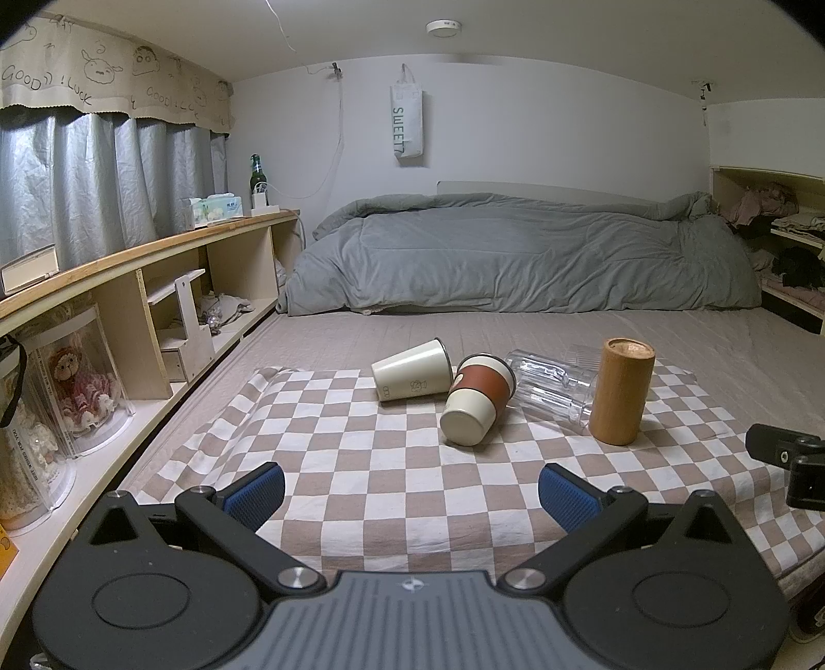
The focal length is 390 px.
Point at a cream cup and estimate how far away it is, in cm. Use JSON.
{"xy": [410, 368], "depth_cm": 53.5}
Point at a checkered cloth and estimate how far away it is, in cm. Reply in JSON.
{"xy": [372, 464], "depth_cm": 43.6}
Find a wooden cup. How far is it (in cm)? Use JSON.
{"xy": [621, 392], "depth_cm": 41.6}
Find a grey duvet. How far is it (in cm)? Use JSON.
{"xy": [516, 257], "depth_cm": 117.4}
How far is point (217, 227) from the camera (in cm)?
78.3
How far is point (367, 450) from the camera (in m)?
0.460
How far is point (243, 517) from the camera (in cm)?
10.8
